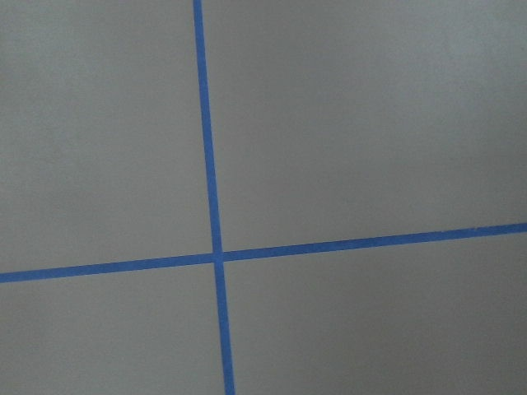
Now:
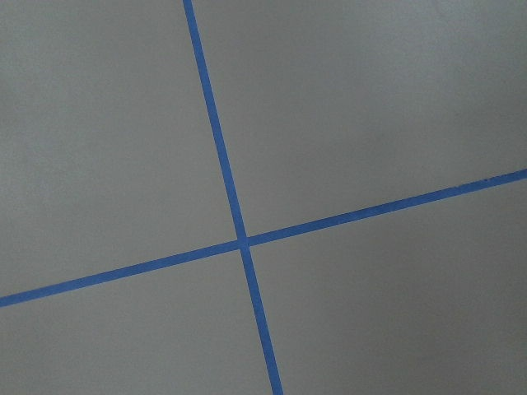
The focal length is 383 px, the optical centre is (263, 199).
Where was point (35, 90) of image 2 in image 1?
[33, 74]
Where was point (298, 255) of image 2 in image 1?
[271, 278]
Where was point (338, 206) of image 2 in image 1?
[318, 233]
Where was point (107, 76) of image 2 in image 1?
[107, 69]
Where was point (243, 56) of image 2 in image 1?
[246, 69]
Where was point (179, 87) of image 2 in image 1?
[177, 91]
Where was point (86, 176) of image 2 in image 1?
[70, 167]
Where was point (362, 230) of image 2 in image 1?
[340, 261]
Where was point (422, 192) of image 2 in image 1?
[406, 232]
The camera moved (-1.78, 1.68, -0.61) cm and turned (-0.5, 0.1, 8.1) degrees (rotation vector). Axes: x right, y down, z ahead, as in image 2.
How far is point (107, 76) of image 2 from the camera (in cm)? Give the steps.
Same point in image 1: (107, 69)
Lens distortion: small
Without the rotation = (107, 69) rotated by (0.5, -0.1, -8.1) degrees = (89, 89)
Disparity in x = 89 − 107 = -18 px
Pixels from centre = 89 − 263 = -174 px
Depth = (focal length × move right − pixels from centre × move ahead) / disparity = (383 × (-1.78) − (-174) × (-0.61)) / (-18) = (-681.74 − 106.14) / (-18) = -787.88 / (-18) = 43.8 cm
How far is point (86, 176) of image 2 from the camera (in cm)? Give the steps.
Same point in image 1: (70, 167)
Lens distortion: small
Without the rotation = (70, 167) rotated by (0.5, -0.1, -8.1) degrees = (66, 191)
Disparity in x = 66 − 86 = -20 px
Pixels from centre = 66 − 263 = -197 px
Depth = (focal length × move right − pixels from centre × move ahead) / disparity = (383 × (-1.78) − (-197) × (-0.61)) / (-20) = (-681.74 − 120.17) / (-20) = -801.91 / (-20) = 40.1 cm
